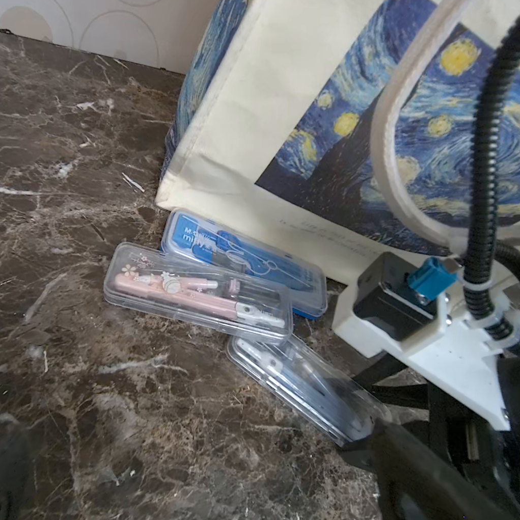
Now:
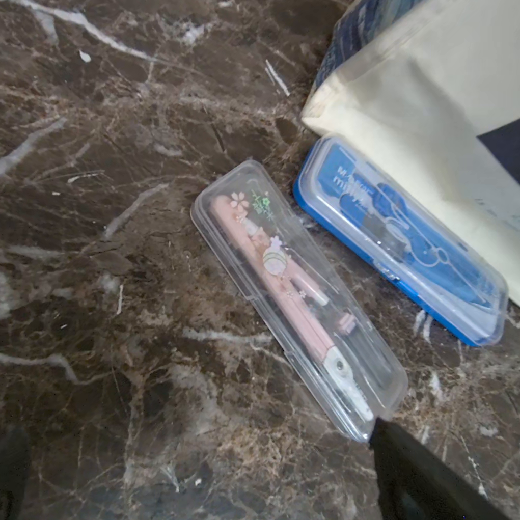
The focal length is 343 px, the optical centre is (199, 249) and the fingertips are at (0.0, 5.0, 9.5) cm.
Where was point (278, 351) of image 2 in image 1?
[174, 362]
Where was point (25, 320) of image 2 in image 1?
out of view
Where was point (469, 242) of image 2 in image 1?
[290, 251]
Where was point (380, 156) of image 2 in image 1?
[215, 213]
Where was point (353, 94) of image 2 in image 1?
[185, 180]
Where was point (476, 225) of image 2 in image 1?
[289, 237]
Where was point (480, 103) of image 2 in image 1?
[245, 166]
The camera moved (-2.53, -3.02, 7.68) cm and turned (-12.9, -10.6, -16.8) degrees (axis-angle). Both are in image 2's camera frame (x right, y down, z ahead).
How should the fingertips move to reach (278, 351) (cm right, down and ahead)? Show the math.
In image 1: (174, 362)
Lens distortion: small
Corrected for the turn = (174, 362) rotated by (12.9, 10.6, 16.8) degrees = (218, 279)
Parallax in y = 279 - 351 = -72 px
Pixels from centre = 279 - 249 = 30 px
Depth = (focal length * move down - pixels from centre * move ahead) / parallax = (343 * (-3.02) - 30 * 7.68) / (-72) = (-1035.86 - 230.4) / (-72) = -1266.26 / (-72) = 17.6 cm
Right of the camera ≈ 4.1 cm
Down from the camera ≈ 4.9 cm
From the fingertips = (right, down, depth) - fingertips = (4.1, 4.9, 17.6) - (0.0, 5.0, 9.5) = (4.1, -0.1, 8.1) cm
Between the fingers? no
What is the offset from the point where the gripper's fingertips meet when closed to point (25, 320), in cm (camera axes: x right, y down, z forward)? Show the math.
In image 1: out of view, so can't triangulate
Depth ≈ 13.8 cm
Right of the camera ≈ -7.0 cm
Down from the camera ≈ 2.7 cm
From the fingertips = (right, down, depth) - fingertips = (-7.0, 2.7, 13.8) - (0.0, 5.0, 9.5) = (-7.0, -2.3, 4.3) cm
Between the fingers? no
